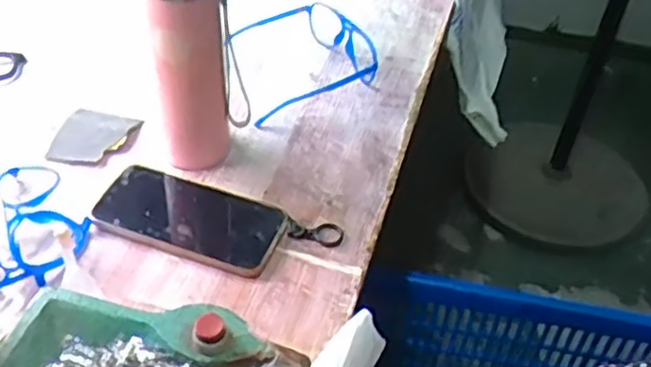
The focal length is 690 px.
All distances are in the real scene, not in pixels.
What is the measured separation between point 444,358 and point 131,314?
79.2 cm

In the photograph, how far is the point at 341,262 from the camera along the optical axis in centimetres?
58.8

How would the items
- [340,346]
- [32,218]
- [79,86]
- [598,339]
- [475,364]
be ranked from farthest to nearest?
[475,364], [598,339], [79,86], [32,218], [340,346]

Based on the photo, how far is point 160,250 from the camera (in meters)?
0.58

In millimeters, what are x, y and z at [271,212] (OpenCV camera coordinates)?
(-48, 25, 607)

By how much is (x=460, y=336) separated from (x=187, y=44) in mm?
703

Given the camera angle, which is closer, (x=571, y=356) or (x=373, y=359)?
(x=373, y=359)

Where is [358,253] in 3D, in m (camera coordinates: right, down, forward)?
(0.028, 0.060, 0.596)

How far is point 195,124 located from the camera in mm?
633

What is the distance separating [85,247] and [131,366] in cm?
18.4

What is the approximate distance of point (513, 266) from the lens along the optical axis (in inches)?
63.85

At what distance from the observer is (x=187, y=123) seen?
63.2 cm

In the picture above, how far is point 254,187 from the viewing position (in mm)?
642

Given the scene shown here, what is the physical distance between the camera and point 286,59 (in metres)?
0.79

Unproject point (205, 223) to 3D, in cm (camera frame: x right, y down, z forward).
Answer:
(-10.4, 3.5, 60.4)

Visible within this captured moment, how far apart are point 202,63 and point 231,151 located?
0.358 feet

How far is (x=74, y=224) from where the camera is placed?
590 millimetres

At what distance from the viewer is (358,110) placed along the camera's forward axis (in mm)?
741

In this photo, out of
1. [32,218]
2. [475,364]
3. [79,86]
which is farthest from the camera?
[475,364]

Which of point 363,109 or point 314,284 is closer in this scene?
point 314,284

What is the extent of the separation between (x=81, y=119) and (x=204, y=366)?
0.35 meters

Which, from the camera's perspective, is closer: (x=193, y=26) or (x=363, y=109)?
(x=193, y=26)

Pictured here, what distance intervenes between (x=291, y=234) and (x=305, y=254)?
0.98 inches
